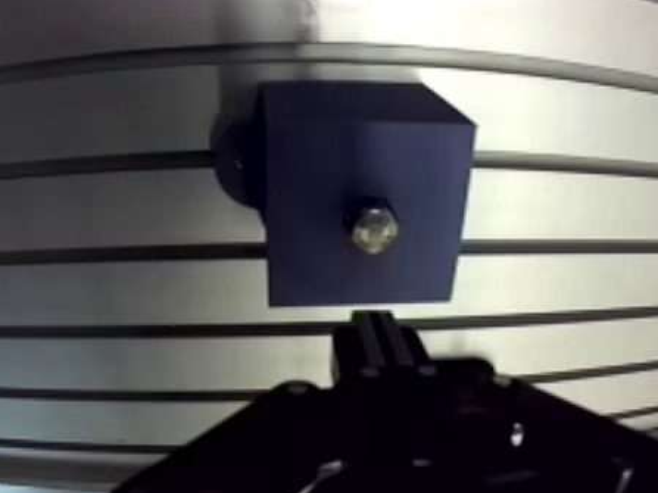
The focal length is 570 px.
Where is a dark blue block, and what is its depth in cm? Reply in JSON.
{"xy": [370, 142], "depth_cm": 18.6}
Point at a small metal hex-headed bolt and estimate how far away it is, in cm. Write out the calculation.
Location: (377, 227)
Endpoints: (352, 231), (398, 231)
Apparent size = 398 - 352 = 46 px
Actual size ≈ 1.7 cm
Distance from the camera = focal length · actual size / apparent size = 570 · 1.7 / 46 = 21.1 cm
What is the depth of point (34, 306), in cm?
30.1
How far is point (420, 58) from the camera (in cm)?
24.3
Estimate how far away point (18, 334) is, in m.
0.315
